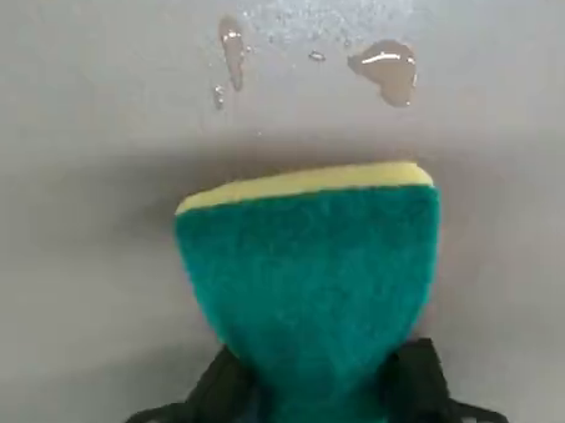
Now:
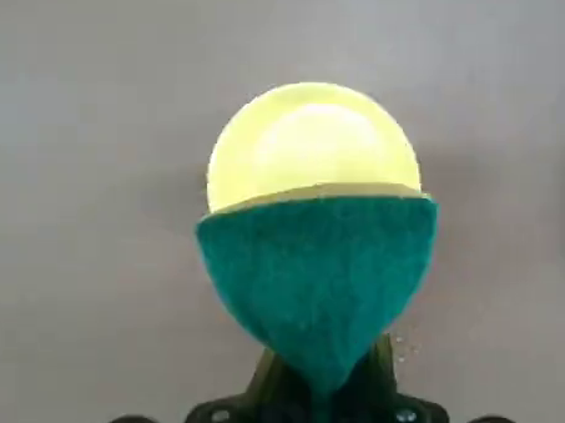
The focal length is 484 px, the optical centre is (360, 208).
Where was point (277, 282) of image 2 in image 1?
moved
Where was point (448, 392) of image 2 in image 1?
[502, 172]
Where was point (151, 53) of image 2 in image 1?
out of view
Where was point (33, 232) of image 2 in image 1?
out of view
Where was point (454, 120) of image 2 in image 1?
out of view
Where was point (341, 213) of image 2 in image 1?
moved
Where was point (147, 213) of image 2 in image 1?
out of view
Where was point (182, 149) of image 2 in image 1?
out of view
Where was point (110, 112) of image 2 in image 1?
out of view
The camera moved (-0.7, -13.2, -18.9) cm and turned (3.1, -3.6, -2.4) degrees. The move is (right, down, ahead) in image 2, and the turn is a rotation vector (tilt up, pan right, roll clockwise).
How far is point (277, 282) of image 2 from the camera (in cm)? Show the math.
Match in image 1: it moved, so can't triangulate
Estimated depth ≈ 12.2 cm
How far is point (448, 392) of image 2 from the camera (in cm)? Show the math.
Match in image 1: (502, 172)
Lens distortion: small
With the camera's turn undone = (502, 172) rotated by (-3.1, 3.6, 2.4) degrees = (536, 205)
Shift in y = 205 − 392 = -187 px
Pixels from centre = 205 − 208 = -3 px
Depth = (focal length × move down − pixels from centre × move ahead) ÷ shift = (484 × (-13.2) − (-3) × (-18.9)) ÷ (-187) = (-6388.8 − 56.7) ÷ (-187) = -6445.5 ÷ (-187) = 34.5 cm
